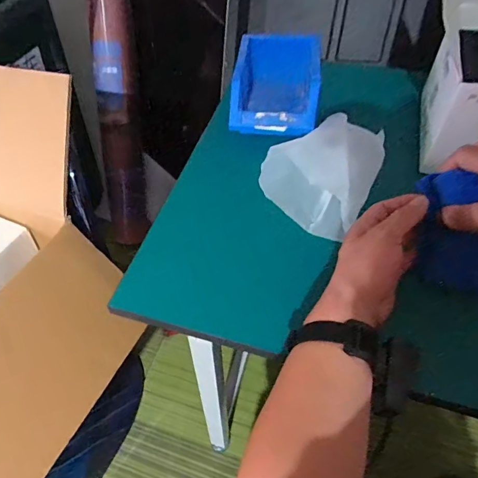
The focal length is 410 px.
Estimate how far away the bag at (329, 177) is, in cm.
52.9
